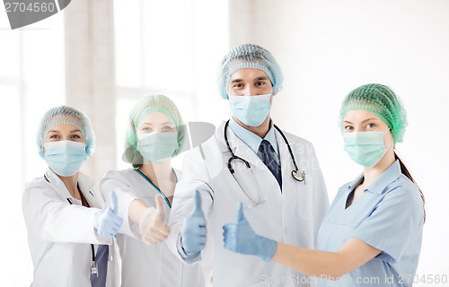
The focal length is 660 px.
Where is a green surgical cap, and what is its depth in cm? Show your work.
Location: (377, 107)
Opposite edges: (349, 93), (407, 123)
Apparent span = sqrt((407 - 349)^2 + (123 - 93)^2) = 65 px
True span ≈ 18.6 cm
Depth = focal length * true span / apparent span = 660 * 18.6 / 65 = 188.9 cm
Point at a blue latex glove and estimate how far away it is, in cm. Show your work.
Location: (194, 229)
Opposite edges: (189, 255), (198, 191)
Apparent span = sqrt((198 - 189)^2 + (255 - 191)^2) = 65 px
True span ≈ 17.0 cm
Depth = focal length * true span / apparent span = 660 * 17.0 / 65 = 172.6 cm
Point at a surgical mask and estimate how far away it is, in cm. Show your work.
Location: (365, 147)
Opposite edges: (344, 142), (385, 152)
Apparent span = sqrt((385 - 344)^2 + (152 - 142)^2) = 42 px
True span ≈ 12.2 cm
Depth = focal length * true span / apparent span = 660 * 12.2 / 42 = 191.7 cm
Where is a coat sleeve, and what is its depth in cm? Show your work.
Location: (187, 200)
Opposite edges: (181, 259), (198, 147)
Apparent span = sqrt((198 - 181)^2 + (259 - 147)^2) = 113 px
True span ≈ 34.2 cm
Depth = focal length * true span / apparent span = 660 * 34.2 / 113 = 199.8 cm
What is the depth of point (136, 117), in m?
2.20
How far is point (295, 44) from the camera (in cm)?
231.6
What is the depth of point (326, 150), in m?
2.23
